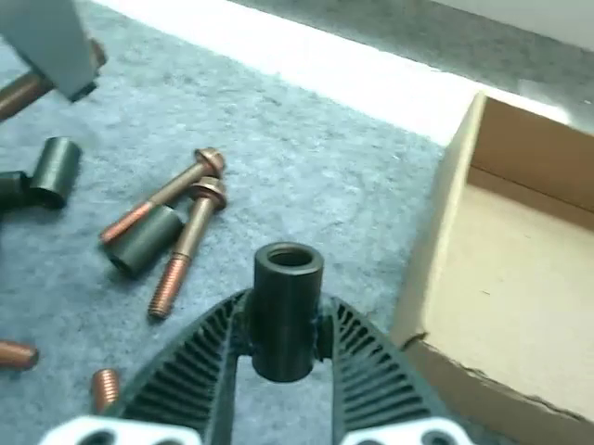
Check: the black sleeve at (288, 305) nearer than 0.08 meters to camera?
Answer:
Nope
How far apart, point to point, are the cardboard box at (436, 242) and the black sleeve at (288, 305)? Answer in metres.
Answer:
0.083
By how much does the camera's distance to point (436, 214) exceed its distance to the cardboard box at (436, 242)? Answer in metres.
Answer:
0.025
